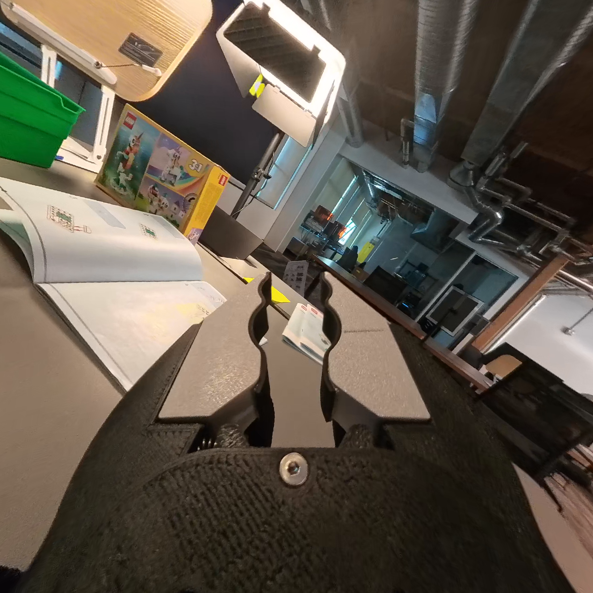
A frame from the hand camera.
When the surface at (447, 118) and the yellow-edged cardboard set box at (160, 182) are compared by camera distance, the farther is the surface at (447, 118).
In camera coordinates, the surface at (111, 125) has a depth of 170.2 centimetres.
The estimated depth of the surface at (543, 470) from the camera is 143.9 centimetres.
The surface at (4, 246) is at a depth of 20.0 centimetres.
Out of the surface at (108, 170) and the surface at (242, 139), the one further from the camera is the surface at (242, 139).
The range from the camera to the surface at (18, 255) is 20.0 centimetres.
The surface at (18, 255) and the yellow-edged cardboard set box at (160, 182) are 24.1 centimetres apart.
